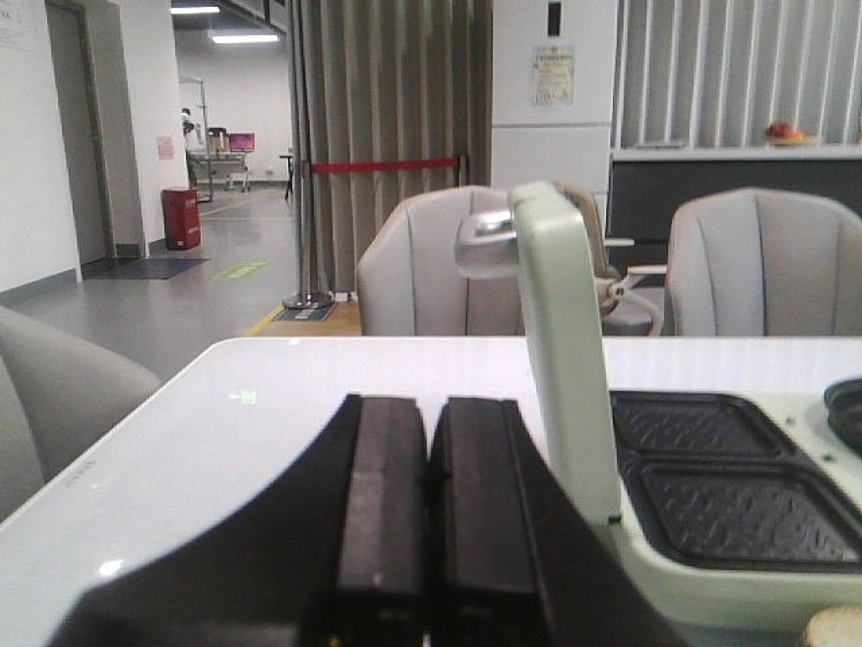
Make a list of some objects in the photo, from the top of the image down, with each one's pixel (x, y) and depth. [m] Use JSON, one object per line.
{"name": "beige upholstered chair", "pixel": [745, 262], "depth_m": 1.385}
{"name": "beige upholstered chair", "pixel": [410, 282], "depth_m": 1.506}
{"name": "beige upholstered chair", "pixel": [61, 391], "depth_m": 0.699}

